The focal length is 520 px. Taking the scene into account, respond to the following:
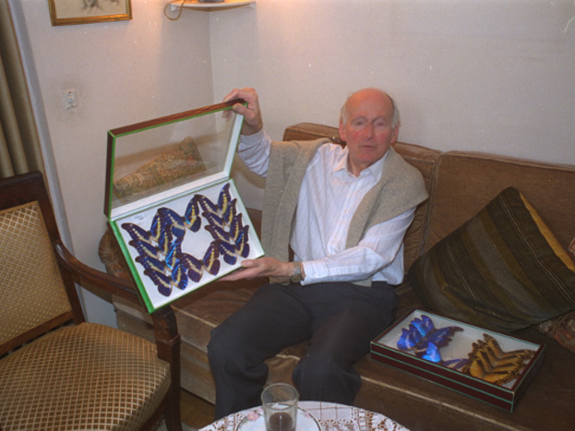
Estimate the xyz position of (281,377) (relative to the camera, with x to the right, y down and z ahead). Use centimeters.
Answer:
(-2, 54, 174)

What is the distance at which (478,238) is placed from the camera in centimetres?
181

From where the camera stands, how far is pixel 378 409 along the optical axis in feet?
5.24

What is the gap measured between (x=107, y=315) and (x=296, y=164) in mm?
1218

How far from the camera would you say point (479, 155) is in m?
1.95

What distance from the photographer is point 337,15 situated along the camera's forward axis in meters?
2.30

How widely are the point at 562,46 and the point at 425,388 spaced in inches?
49.6

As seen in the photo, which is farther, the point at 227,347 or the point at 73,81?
the point at 73,81

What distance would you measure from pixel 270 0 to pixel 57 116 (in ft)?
3.66

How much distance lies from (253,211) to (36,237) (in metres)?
1.11

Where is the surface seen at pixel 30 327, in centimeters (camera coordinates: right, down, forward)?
(-85, 37, 174)

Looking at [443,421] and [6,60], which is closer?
[443,421]

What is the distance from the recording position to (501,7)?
6.26 ft

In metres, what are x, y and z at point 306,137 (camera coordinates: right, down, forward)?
(0.08, -0.34, 2.30)

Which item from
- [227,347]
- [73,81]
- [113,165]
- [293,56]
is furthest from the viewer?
[293,56]

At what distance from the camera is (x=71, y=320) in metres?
1.94

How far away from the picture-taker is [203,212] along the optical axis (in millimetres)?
1556

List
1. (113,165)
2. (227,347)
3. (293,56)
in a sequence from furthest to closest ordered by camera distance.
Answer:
1. (293,56)
2. (227,347)
3. (113,165)

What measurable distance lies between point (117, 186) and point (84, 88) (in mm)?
977

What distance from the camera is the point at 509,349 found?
1.59 m

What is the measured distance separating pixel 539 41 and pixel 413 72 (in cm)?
48

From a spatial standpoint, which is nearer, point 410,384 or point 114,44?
point 410,384

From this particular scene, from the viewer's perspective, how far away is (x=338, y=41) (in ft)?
7.65
